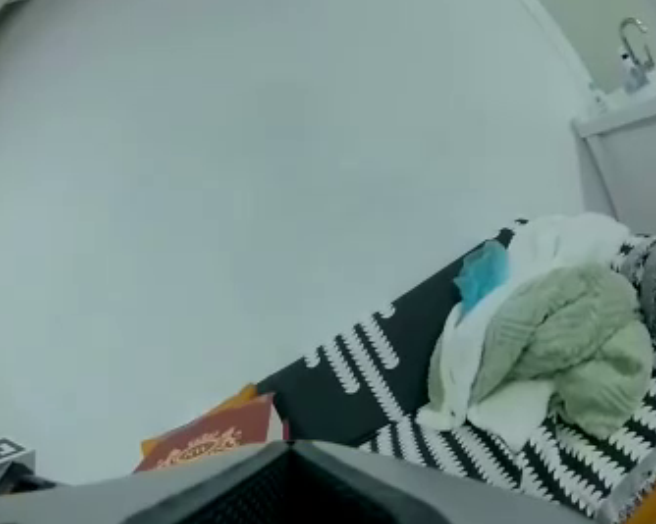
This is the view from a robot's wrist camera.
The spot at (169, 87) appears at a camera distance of 0.752 meters.
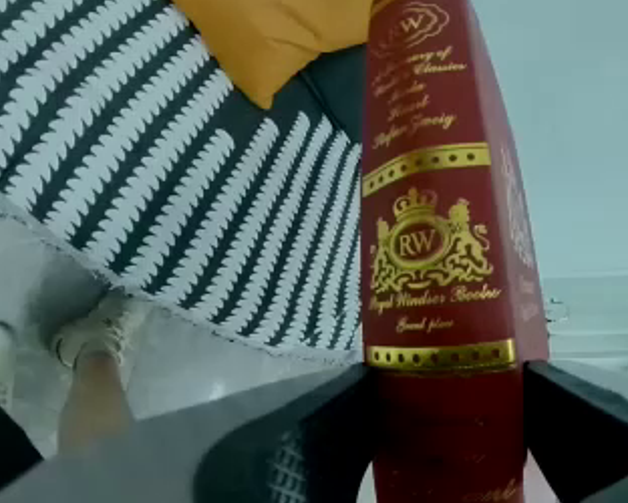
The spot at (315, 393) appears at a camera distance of 0.077 meters.
